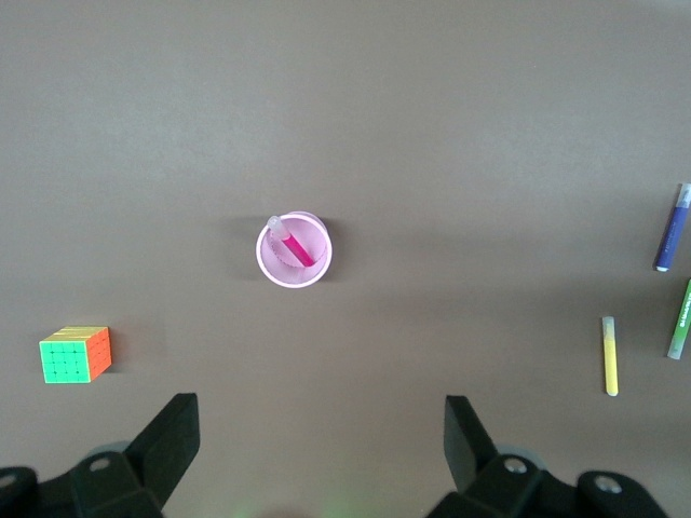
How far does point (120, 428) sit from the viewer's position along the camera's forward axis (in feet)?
2.10

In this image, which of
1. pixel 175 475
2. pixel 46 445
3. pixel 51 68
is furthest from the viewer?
pixel 46 445

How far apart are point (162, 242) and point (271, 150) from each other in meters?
0.20

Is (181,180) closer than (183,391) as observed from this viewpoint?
Yes

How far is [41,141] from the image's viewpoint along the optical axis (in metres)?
0.56

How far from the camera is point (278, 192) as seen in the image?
585mm

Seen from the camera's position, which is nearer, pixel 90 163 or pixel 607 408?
pixel 90 163

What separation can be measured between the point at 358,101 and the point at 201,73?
0.21 meters

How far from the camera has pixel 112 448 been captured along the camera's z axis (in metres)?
0.64

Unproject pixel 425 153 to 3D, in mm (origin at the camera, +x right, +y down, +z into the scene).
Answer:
(108, -154, 585)

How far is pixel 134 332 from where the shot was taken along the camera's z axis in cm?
61.3

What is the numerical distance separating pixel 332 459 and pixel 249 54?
1.998 ft

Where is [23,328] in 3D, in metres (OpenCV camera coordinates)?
(-0.474, 0.094, 0.604)

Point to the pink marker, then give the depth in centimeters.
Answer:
[295, 247], 54.2 centimeters

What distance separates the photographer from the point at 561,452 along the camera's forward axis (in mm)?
682

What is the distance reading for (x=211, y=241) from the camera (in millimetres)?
593

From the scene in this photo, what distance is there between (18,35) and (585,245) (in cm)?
82.4

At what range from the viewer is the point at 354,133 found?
1.887ft
